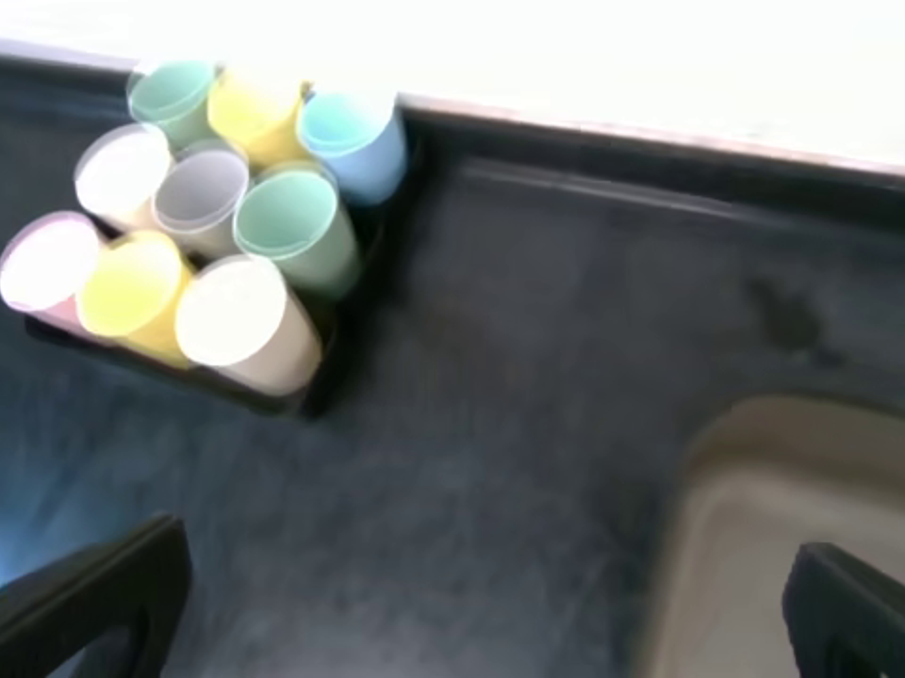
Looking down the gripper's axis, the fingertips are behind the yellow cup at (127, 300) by 31.8 cm.
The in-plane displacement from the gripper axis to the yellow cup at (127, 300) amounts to 25.8 cm left and 10.0 cm down.
